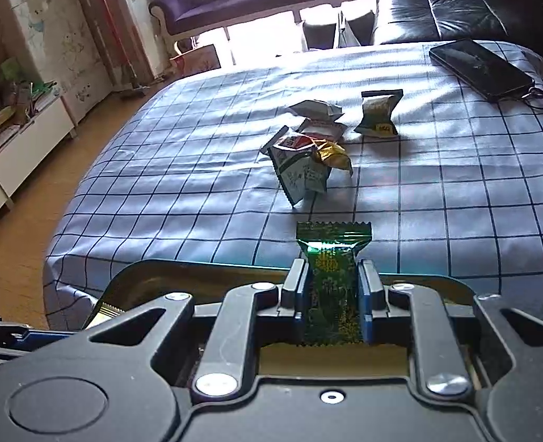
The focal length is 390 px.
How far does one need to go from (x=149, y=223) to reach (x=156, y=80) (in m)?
2.653

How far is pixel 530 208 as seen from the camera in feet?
0.956

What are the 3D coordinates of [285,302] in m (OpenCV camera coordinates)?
(0.003, 0.022, 0.105)

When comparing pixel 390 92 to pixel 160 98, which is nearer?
pixel 390 92

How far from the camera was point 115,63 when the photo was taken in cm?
271.6

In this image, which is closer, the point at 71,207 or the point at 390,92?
the point at 390,92

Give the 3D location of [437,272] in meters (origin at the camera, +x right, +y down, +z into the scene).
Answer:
(0.128, 0.042, 0.287)

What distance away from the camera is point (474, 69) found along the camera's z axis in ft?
1.469

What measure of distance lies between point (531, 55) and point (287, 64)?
0.401m

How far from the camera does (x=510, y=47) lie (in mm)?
487

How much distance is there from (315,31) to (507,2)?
97.8cm

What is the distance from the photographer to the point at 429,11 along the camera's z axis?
1.444 meters

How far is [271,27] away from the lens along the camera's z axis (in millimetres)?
2952

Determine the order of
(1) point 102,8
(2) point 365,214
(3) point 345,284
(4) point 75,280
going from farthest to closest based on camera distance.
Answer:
(1) point 102,8
(4) point 75,280
(2) point 365,214
(3) point 345,284

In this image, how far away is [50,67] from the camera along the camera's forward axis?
229.2 cm

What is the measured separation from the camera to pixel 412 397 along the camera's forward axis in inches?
2.16

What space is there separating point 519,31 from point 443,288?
1.293 m

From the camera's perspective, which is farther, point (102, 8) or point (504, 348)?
point (102, 8)

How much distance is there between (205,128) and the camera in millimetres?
548

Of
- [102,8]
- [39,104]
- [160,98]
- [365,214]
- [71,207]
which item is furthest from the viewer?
[102,8]

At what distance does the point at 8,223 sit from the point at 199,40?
7.203ft

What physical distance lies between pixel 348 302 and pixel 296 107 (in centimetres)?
39.0

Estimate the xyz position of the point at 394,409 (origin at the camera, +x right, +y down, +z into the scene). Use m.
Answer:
(0.017, 0.029, 0.052)
